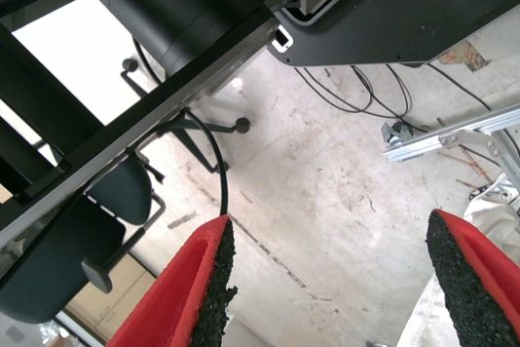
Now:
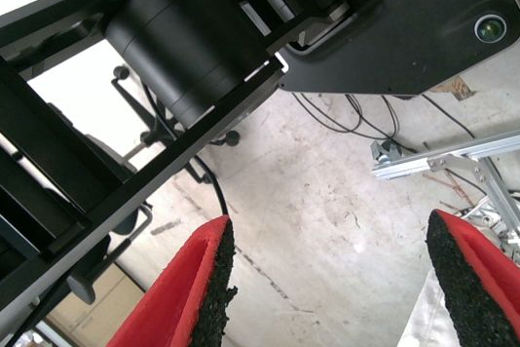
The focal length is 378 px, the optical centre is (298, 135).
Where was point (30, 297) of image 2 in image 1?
[5, 242]
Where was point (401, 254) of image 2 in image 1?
[418, 237]
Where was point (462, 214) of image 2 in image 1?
[479, 192]
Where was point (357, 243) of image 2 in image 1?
[373, 227]
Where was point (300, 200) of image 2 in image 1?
[313, 185]
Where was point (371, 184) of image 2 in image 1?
[384, 166]
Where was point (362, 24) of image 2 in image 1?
out of view
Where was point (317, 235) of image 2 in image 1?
[332, 221]
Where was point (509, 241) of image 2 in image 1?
out of view
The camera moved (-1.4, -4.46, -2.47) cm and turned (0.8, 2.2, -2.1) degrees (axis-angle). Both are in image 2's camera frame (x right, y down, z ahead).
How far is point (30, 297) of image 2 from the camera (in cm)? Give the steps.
In image 1: (5, 242)
Lens distortion: too large to triangulate
Depth ≈ 24.3 cm
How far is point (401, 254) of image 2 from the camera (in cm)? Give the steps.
In image 1: (418, 237)
Lens distortion: small
With the camera's turn undone = (418, 237) rotated by (-0.8, -2.2, 2.1) degrees = (399, 246)
Disparity in y = 246 − 254 = -8 px, too small to triangulate
Depth ≈ 161.5 cm
